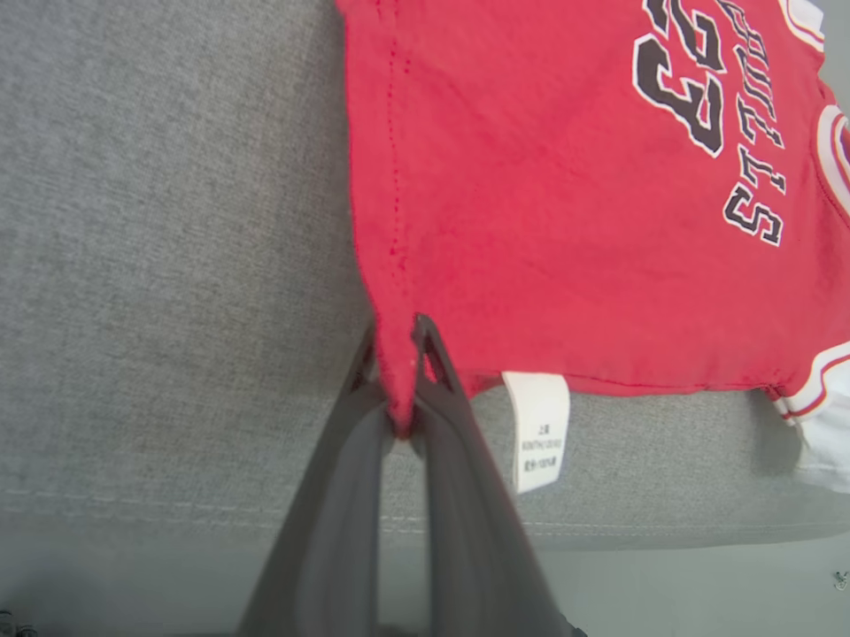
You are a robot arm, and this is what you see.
Looking at this picture, how long is the white label?
Around 32 mm long.
